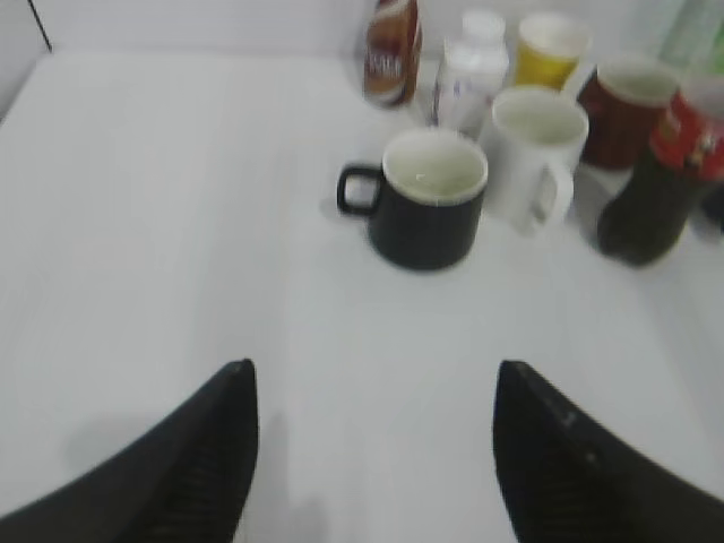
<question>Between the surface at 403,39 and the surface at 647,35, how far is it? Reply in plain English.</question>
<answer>The distance is about 13.1 inches.</answer>
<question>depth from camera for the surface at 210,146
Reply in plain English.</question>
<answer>The depth is 21.1 inches.</answer>
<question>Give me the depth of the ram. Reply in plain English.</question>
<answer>I can't spot any ram.</answer>
